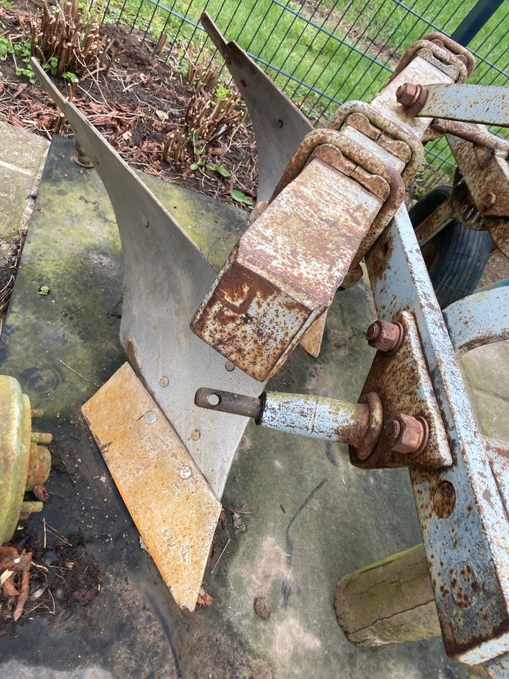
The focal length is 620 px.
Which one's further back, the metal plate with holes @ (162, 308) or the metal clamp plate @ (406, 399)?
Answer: The metal plate with holes.
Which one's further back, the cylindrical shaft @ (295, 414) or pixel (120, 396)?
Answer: Pixel (120, 396).
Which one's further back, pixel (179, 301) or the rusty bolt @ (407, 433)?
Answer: Pixel (179, 301).
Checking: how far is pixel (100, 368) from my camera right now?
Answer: 0.841 m.
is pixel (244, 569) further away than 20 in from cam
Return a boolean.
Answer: True
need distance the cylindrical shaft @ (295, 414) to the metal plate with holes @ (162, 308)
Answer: 0.288 m.
